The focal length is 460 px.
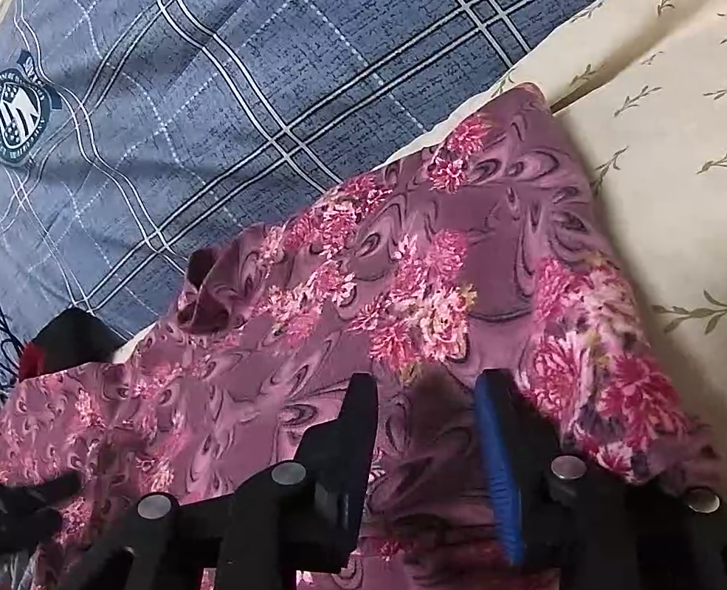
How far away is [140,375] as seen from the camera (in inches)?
13.81

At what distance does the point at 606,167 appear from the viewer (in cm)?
14.1

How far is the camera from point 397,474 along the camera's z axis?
0.389 ft

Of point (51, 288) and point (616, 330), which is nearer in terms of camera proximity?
point (616, 330)

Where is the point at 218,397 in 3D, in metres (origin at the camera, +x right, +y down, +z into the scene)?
(-0.074, 0.052, 0.219)

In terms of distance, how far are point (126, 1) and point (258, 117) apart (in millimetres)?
158

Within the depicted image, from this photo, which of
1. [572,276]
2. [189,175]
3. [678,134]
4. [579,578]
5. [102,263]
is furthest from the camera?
[102,263]

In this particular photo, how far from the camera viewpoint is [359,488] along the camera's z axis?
8.4cm

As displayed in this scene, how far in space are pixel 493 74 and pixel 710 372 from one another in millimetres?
210

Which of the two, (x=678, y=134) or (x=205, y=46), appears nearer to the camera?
(x=678, y=134)

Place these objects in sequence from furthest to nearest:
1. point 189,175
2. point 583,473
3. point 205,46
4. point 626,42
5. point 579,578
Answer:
point 189,175 > point 205,46 > point 626,42 > point 583,473 > point 579,578

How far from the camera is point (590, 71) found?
18.7 cm

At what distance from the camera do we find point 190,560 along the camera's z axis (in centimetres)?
6.9

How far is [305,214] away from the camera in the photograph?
0.833ft

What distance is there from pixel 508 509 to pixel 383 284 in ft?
0.37

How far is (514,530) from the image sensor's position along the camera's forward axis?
0.217 ft

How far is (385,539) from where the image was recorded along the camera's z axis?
0.11 m

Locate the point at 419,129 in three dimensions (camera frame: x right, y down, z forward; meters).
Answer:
(0.033, -0.100, 0.261)

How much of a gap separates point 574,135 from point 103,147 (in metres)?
0.35

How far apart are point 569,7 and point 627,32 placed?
0.04 meters

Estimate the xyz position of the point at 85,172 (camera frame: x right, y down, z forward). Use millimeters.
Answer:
(-252, -102, 341)

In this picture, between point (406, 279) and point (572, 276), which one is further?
point (406, 279)

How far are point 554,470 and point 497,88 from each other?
208 mm
